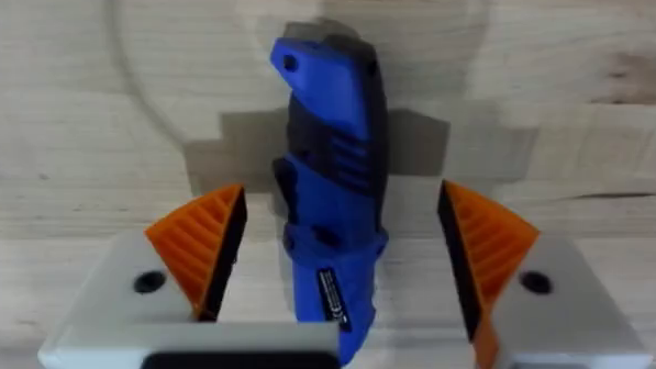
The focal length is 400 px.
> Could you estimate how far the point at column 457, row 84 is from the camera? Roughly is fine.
approx. 20 centimeters
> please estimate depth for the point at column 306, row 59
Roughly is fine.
approx. 16 centimeters
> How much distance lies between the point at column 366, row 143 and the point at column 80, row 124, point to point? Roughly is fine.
approx. 14 centimeters
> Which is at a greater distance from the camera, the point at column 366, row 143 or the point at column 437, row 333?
the point at column 437, row 333
